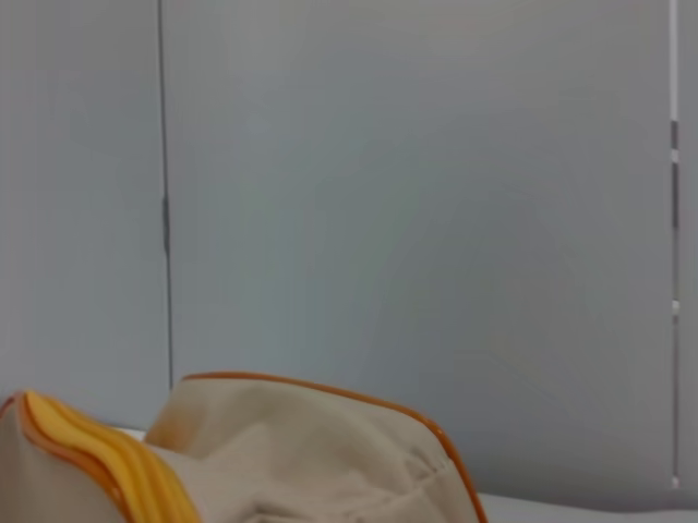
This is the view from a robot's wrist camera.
Seen from the camera, point x=557, y=264 lies at a depth of 48.9 cm.
The depth at point x=156, y=341 is 64.1 cm.
Between point x=104, y=178 and point x=519, y=254, the object deeper in the scene is point x=104, y=178.
